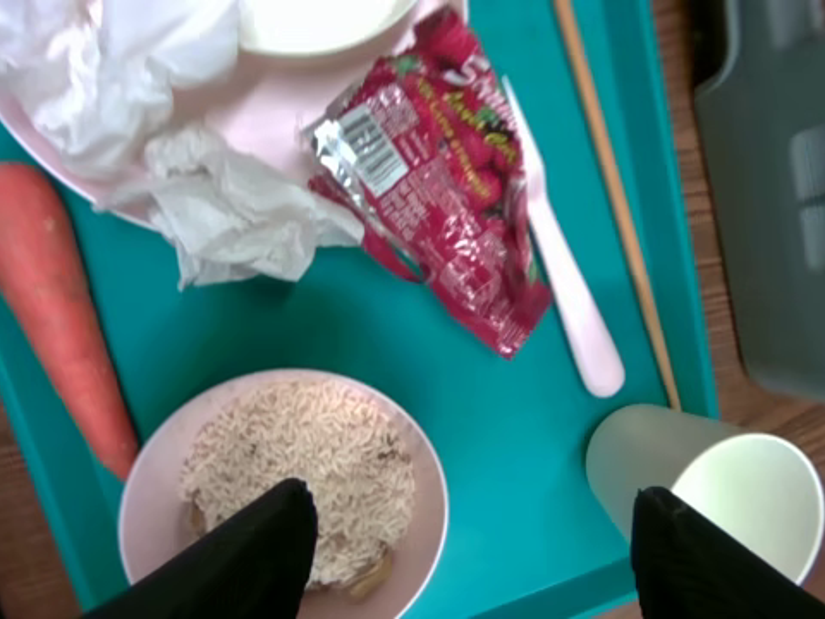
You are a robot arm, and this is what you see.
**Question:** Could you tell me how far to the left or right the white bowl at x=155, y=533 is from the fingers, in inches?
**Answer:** left: 4.9 inches

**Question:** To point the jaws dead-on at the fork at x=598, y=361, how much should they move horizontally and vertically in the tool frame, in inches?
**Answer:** right: 2.4 inches, down: 2.8 inches

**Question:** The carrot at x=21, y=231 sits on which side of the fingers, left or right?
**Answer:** left

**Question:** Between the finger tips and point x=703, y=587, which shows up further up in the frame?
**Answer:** the finger tips

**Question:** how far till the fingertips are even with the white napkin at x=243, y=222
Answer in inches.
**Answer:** 4.3 inches

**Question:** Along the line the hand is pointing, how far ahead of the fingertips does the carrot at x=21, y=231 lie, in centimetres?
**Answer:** 12.2 centimetres

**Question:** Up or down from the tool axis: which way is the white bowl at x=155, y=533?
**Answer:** down

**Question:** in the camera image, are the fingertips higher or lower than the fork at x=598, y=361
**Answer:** lower

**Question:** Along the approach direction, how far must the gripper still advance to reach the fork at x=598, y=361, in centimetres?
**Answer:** 16.6 centimetres

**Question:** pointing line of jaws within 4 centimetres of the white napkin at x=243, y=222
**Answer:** no

